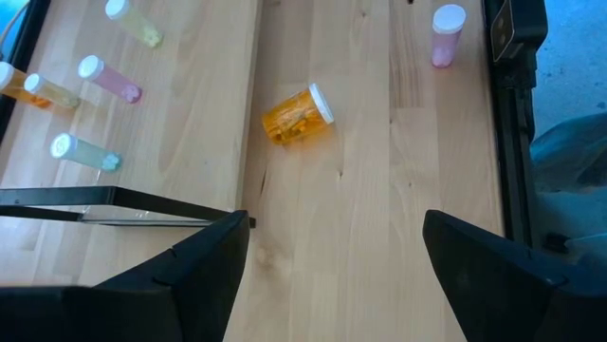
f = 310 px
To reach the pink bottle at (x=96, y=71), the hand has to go left.
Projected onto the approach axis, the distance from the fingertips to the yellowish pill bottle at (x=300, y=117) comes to 22 centimetres.
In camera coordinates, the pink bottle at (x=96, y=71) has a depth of 32 centimetres.
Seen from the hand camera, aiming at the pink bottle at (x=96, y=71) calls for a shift up.
